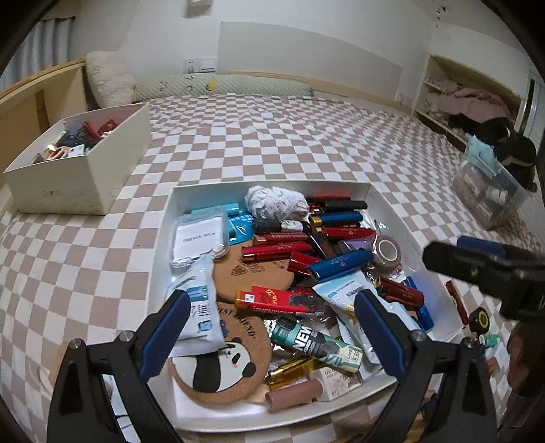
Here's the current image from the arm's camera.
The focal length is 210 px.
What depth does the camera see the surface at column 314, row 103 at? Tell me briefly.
The surface at column 314, row 103 lies at roughly 81.8 cm from the camera.
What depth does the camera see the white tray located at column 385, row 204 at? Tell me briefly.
The white tray located at column 385, row 204 lies at roughly 28.9 cm from the camera.
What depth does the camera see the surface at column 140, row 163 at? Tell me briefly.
The surface at column 140, row 163 lies at roughly 37.3 cm from the camera.
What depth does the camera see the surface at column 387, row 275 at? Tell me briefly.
The surface at column 387, row 275 lies at roughly 21.6 cm from the camera.
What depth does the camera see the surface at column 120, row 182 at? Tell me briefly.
The surface at column 120, row 182 lies at roughly 30.4 cm from the camera.
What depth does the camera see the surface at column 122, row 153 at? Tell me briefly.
The surface at column 122, row 153 lies at roughly 29.2 cm from the camera.
